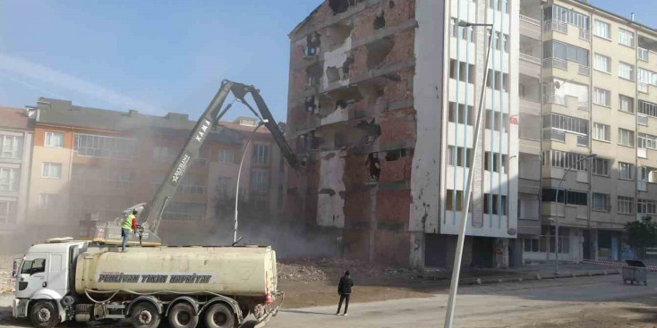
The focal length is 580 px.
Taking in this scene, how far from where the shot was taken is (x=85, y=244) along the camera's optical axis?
790 inches

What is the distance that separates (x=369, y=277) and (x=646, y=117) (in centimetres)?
3784

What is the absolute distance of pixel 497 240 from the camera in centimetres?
4428

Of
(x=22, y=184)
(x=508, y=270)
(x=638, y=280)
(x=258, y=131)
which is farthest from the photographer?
(x=258, y=131)

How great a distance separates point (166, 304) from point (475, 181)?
2862 cm

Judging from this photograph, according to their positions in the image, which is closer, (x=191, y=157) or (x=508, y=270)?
(x=191, y=157)

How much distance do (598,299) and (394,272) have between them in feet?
46.8

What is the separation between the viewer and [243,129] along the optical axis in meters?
71.4

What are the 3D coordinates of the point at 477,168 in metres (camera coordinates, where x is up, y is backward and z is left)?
(-0.33, -42.20, -10.75)

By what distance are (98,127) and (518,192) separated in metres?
40.0

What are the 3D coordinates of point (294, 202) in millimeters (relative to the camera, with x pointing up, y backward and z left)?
(-3769, -56468, 3297)

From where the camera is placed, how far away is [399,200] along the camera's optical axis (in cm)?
4318

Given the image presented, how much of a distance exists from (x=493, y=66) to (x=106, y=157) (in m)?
37.4

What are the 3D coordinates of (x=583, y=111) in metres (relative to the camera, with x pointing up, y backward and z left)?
(4.66, -52.03, -22.46)

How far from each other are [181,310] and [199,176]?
4298 cm

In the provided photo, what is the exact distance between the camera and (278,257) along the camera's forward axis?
43028 millimetres

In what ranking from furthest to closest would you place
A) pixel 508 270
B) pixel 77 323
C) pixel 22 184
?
pixel 22 184 > pixel 508 270 > pixel 77 323

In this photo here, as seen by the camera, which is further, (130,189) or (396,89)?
(130,189)

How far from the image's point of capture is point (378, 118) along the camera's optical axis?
46.3 metres

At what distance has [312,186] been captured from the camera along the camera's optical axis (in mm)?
53807

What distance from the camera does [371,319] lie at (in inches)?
852

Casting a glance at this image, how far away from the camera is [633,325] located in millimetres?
20075

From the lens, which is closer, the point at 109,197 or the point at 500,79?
the point at 500,79
